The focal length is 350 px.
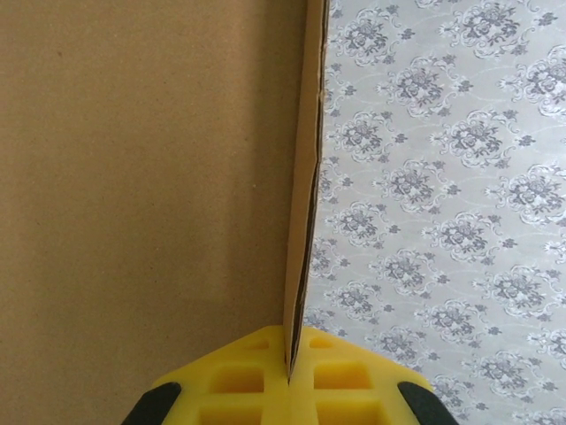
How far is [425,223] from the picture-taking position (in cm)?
43.2

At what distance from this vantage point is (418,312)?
0.47m

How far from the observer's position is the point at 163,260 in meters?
0.13

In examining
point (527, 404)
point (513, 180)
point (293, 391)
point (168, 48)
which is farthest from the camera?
point (527, 404)

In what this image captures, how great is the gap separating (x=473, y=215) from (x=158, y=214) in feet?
1.27

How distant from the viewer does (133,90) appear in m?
0.12

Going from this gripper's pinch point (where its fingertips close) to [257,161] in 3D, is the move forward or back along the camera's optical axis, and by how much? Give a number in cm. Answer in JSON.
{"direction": "forward", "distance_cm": 2.4}

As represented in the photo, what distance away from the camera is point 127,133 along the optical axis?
0.409 feet

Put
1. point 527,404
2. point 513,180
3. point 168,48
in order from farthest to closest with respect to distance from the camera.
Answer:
point 527,404
point 513,180
point 168,48

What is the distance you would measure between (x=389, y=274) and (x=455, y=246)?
3.63 inches

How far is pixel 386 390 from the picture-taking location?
60 mm

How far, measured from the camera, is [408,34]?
0.39 metres

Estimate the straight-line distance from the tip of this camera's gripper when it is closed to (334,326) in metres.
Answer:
0.46

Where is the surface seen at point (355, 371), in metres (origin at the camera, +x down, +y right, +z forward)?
(0.032, 0.015, 0.070)

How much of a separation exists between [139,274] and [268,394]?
0.09m

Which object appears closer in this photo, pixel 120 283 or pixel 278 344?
pixel 278 344

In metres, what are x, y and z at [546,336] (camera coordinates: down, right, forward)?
(0.146, 0.310, 0.404)

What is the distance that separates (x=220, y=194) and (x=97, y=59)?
66 millimetres

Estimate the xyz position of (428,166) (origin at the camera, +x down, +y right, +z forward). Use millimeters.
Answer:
(-55, 174, 414)

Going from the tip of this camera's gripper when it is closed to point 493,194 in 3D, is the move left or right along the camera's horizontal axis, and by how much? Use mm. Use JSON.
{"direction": "right", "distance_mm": 238}

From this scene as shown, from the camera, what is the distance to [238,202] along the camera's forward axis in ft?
0.40

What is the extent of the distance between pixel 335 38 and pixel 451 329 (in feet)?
1.32

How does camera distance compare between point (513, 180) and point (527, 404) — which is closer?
point (513, 180)

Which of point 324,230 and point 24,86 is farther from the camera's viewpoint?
point 324,230

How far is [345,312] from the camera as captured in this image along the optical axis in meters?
0.51

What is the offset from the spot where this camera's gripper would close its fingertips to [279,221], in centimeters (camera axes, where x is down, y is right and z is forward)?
(-3.2, -0.3, 2.4)

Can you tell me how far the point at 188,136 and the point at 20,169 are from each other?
0.07 m
